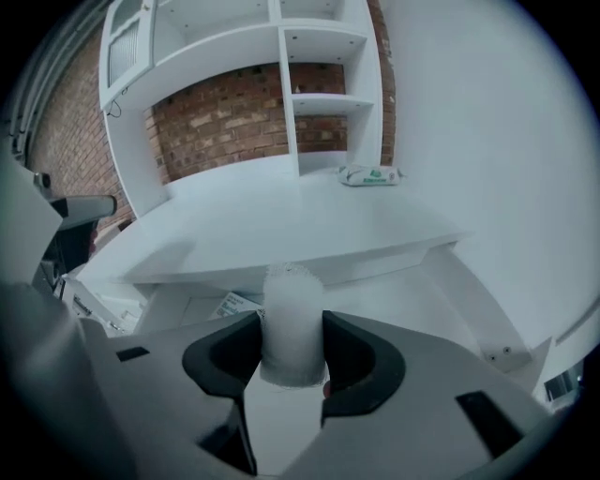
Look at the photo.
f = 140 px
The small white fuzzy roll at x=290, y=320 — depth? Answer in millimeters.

about 88 millimeters

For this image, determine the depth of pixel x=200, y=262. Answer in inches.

about 6.5 inches

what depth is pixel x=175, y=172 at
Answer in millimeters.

about 584 millimeters

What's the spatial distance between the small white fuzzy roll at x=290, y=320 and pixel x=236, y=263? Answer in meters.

about 0.099 meters

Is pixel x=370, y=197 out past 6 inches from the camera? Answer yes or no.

yes

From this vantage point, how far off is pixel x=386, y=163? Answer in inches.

about 26.7 inches

